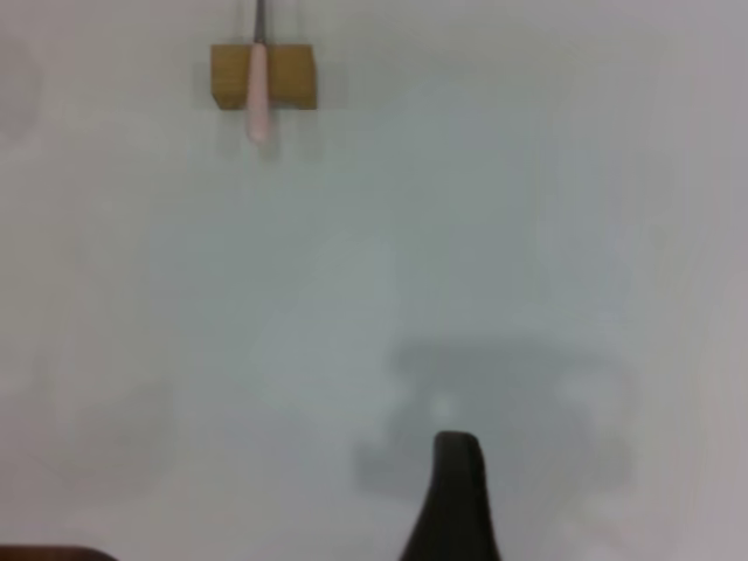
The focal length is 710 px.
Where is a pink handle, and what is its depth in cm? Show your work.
Location: (258, 104)
Edges: (258, 43), (258, 142)
Apparent size = 142 − 43 = 99 px
True size ≈ 6.0 cm
Depth = focal length × true size / apparent size = 710 × 6.0 / 99 = 43.0 cm
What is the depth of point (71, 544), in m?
0.422
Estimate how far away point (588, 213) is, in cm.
46.0
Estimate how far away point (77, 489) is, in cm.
42.6
